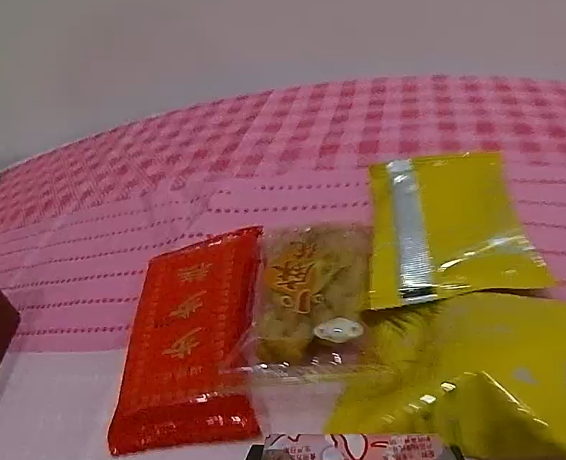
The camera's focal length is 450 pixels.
measured distance the surface at [416, 323] to the surface at [338, 93] (metres):
0.265
spatial distance the surface at [346, 414] to the surface at [341, 388] (metres):
0.013
the surface at [416, 323] camera range (metres):
0.153
the surface at [185, 244] vs the surface at [346, 414] nearer:
surface at [346, 414]
the surface at [253, 223] depth estimate (metres):
0.243
the surface at [338, 93] distance from viewpoint (metres):
0.370
